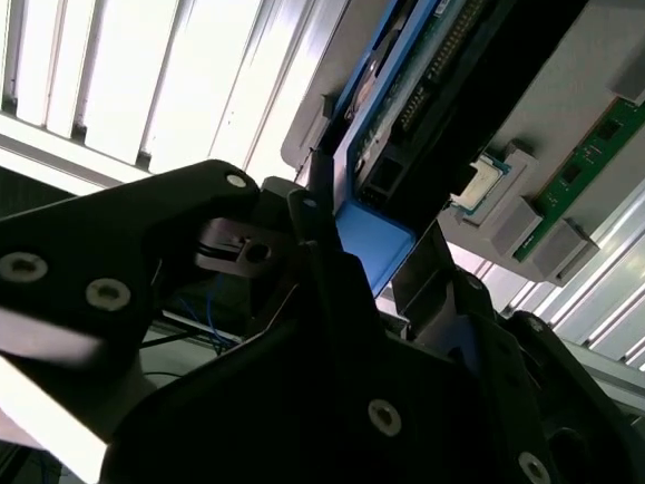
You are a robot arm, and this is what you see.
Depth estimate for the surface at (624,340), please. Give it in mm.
roughly 343 mm
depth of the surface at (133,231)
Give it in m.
roughly 0.078 m
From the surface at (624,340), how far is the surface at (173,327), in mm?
roughly 1179 mm
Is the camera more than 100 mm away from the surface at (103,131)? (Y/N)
Y
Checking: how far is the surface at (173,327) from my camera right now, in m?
roughly 1.296 m
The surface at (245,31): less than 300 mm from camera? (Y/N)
Y
